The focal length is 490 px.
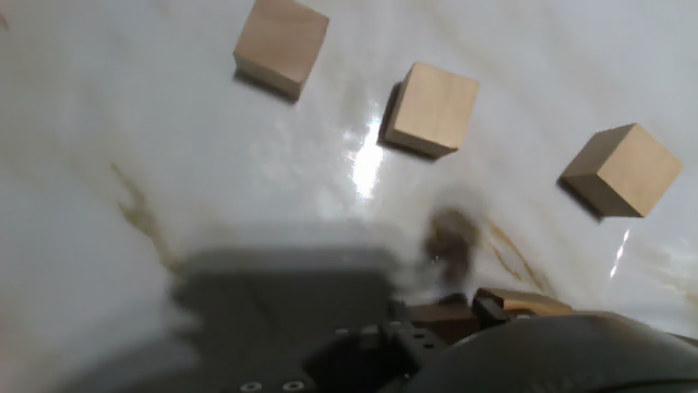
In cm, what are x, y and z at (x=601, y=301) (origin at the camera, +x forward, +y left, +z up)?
(24.1, -11.9, -5.0)

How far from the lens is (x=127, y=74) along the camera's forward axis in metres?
0.216

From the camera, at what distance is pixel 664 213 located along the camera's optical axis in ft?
0.807

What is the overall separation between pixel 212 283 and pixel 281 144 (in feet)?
0.226

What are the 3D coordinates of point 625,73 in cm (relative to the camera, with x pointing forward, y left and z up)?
(24.5, -13.3, 6.2)

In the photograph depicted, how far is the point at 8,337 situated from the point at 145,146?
98 mm

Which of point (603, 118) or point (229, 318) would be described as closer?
point (229, 318)

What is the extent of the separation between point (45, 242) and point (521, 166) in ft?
0.709

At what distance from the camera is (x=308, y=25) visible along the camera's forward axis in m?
0.197

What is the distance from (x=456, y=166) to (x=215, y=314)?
0.424 ft

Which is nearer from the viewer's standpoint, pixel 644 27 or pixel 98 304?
pixel 98 304

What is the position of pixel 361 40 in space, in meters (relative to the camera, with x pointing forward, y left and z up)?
(0.229, -0.003, 0.073)

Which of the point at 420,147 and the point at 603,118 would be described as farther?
the point at 603,118

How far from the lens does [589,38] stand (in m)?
0.243

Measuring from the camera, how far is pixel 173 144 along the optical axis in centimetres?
21.8

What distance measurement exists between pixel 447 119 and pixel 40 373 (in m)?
0.202

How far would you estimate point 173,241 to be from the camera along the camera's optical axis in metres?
0.217

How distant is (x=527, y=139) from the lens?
23.8 centimetres

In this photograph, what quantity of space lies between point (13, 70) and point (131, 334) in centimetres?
12.4

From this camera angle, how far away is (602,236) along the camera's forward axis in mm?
242

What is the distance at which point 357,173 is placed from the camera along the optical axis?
0.747 feet
